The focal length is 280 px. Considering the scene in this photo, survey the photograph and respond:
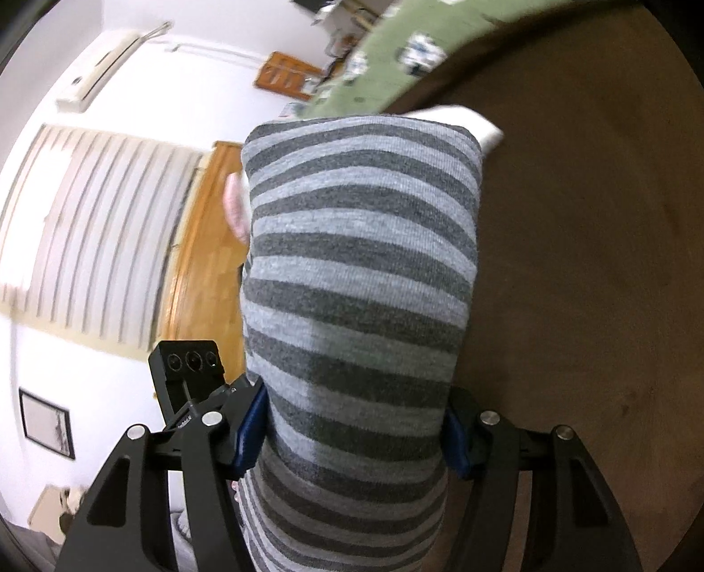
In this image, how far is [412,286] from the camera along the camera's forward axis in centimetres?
7.6

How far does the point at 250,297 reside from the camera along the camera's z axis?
0.320 ft

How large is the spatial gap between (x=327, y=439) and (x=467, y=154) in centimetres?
11.0

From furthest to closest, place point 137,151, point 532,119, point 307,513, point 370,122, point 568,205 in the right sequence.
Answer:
1. point 137,151
2. point 532,119
3. point 568,205
4. point 370,122
5. point 307,513

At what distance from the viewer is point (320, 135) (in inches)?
3.89

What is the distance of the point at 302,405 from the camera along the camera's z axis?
0.075m

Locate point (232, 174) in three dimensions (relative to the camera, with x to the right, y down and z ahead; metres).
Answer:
(-0.544, -0.513, 1.108)

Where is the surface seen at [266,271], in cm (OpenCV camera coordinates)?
(-2.9, -0.5, 9.1)

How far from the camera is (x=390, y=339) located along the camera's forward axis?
0.074 m

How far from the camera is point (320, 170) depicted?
0.300 feet

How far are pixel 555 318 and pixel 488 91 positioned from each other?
39.1 centimetres

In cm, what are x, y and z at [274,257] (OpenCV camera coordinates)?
(-2.6, -1.0, 9.0)

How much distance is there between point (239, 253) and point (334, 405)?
141.8cm

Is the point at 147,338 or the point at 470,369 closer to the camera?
the point at 470,369

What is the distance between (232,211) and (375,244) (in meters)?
1.196

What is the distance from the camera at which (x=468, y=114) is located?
356 mm

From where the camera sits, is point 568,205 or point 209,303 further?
point 209,303

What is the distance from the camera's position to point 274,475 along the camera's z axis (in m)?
0.080

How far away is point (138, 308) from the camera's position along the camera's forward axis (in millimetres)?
1113

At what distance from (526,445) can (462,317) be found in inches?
1.93

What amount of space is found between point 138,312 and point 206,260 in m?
0.475

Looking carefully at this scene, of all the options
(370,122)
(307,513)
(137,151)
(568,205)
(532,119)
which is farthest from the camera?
(137,151)

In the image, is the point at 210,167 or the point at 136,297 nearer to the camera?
the point at 136,297
